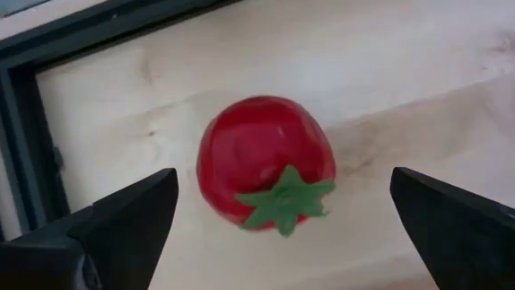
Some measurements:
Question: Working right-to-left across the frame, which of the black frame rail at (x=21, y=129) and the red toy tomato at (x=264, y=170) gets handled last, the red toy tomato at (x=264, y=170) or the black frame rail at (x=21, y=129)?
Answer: The black frame rail

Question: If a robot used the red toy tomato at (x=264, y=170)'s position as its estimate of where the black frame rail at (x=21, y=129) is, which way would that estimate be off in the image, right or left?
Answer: Right

